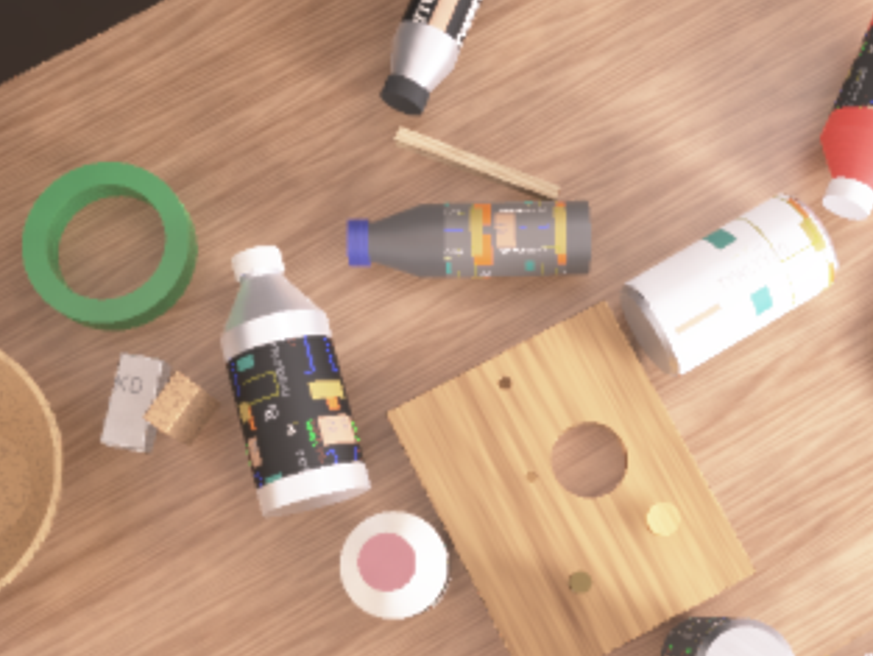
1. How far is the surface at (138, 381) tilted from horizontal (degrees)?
0 degrees
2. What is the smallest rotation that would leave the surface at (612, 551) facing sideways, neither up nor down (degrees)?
90 degrees
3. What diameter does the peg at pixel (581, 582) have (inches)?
0.5in
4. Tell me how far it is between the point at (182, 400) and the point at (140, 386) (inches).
2.2in
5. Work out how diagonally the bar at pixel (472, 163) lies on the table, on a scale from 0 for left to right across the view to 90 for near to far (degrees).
22 degrees
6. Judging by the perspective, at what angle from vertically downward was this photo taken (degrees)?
13 degrees
